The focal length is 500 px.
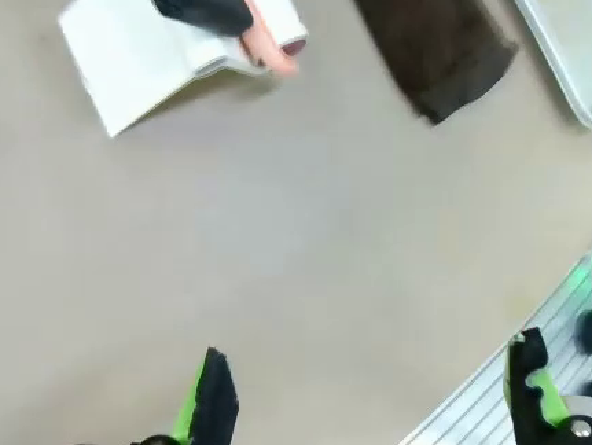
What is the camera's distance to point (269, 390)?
1.200 feet

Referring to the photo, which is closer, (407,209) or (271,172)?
(271,172)

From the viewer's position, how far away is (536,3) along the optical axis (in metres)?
0.53

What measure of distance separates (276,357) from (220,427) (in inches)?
10.07

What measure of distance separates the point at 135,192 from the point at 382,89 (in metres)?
0.23

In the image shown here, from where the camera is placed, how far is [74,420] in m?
0.31

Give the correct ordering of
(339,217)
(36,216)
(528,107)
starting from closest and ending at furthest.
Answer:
(36,216) → (339,217) → (528,107)

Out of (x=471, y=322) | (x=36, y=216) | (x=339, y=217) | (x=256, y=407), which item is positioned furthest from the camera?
(x=471, y=322)

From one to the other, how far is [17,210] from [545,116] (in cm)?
53.6

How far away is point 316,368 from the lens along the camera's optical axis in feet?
1.25

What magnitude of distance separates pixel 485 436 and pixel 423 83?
486 mm

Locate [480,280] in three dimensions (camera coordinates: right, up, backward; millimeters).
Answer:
(176, -58, -455)

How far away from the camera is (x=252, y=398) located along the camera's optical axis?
360 mm

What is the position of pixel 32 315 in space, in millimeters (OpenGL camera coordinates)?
(-181, -65, -306)

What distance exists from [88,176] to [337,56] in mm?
229

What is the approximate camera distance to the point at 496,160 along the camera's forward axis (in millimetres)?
477

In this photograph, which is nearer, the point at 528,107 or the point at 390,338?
the point at 390,338

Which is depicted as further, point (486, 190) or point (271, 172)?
point (486, 190)

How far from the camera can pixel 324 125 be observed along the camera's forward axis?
40.4 centimetres

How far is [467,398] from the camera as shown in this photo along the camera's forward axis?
23.71 inches

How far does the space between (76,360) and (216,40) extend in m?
0.23

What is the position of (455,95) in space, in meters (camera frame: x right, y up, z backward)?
(0.152, 0.121, -0.449)

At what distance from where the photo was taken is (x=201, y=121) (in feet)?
1.20
